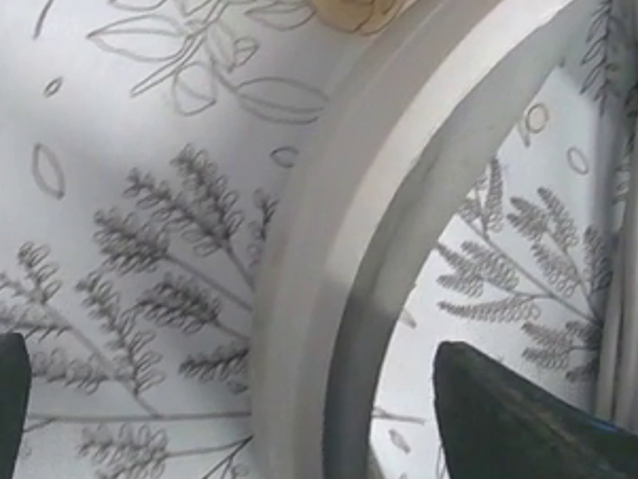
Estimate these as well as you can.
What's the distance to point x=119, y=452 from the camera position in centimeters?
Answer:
16.2 cm
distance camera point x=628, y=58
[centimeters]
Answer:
20.4 cm
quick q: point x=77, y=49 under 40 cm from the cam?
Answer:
yes
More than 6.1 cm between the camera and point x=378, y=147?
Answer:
yes
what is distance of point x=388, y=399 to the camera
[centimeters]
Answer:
19.0 cm
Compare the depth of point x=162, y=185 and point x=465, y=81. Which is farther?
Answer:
point x=162, y=185
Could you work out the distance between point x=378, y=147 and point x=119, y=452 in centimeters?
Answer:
8.3 cm
